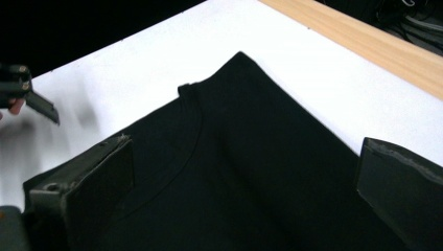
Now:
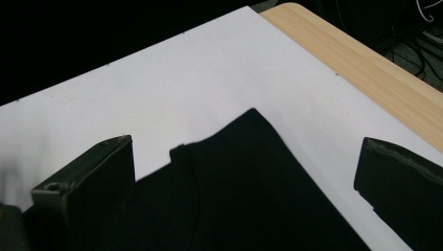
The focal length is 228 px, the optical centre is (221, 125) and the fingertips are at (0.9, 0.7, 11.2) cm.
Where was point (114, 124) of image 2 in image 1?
[132, 80]
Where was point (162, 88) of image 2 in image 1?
[168, 51]
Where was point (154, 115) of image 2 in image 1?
[163, 71]
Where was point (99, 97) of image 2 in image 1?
[118, 63]
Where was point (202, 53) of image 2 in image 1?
[198, 25]
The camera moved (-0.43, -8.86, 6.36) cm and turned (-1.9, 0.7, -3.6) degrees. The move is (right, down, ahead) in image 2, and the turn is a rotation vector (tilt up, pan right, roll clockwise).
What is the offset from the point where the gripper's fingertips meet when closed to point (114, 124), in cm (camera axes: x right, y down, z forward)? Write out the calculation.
Same point in image 1: (132, 80)
Lens distortion: small
Corrected for the turn = (132, 80) rotated by (1.9, -0.7, 3.6) degrees = (131, 66)
Disparity in y = 66 - 124 = -58 px
Pixels from centre = 66 - 125 = -59 px
Depth = (focal length * move down - pixels from centre * move ahead) / disparity = (228 * (-8.86) - (-59) * 6.36) / (-58) = (-2020.08 - (-375.24)) / (-58) = -1644.84 / (-58) = 28.4 cm
Right of the camera = (x - centre x) * depth / focal length = (114 - 221) * 28.4 / 228 = -13.3 cm
Down from the camera = (y - centre y) * depth / focal length = (124 - 125) * 28.4 / 228 = -0.1 cm
From the fingertips = (right, down, depth) - fingertips = (-13.3, -0.1, 28.4) - (0.9, 0.7, 11.2) = (-14.2, -0.8, 17.2) cm
If I closed now, would that point be between the fingertips? no
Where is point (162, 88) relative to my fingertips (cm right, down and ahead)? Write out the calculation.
Same point in image 1: (168, 51)
Lens distortion: small
Corrected for the turn = (168, 51) rotated by (1.9, -0.7, 3.6) degrees = (169, 39)
Disparity in y = 39 - 88 = -49 px
Pixels from centre = 39 - 125 = -86 px
Depth = (focal length * move down - pixels from centre * move ahead) / disparity = (228 * (-8.86) - (-86) * 6.36) / (-49) = (-2020.08 - (-546.96)) / (-49) = -1473.12 / (-49) = 30.1 cm
Right of the camera = (x - centre x) * depth / focal length = (162 - 221) * 30.1 / 228 = -7.8 cm
Down from the camera = (y - centre y) * depth / focal length = (88 - 125) * 30.1 / 228 = -4.9 cm
From the fingertips = (right, down, depth) - fingertips = (-7.8, -4.9, 30.1) - (0.9, 0.7, 11.2) = (-8.7, -5.6, 18.9) cm
If I closed now, would that point be between the fingertips? no
